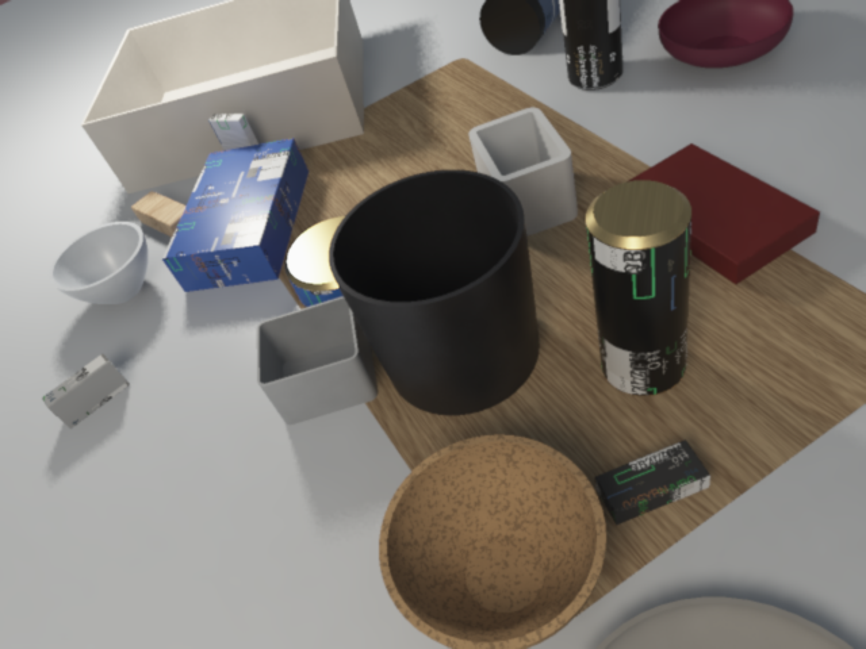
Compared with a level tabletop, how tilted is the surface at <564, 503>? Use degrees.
~59 deg
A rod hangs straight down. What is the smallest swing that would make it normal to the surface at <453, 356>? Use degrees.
~87 deg
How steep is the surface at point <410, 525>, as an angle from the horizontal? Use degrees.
~65 deg
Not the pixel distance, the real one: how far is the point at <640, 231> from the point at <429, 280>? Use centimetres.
~20 cm
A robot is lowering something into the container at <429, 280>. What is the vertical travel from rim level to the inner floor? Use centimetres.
~11 cm
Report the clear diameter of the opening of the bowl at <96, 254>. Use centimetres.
~8 cm
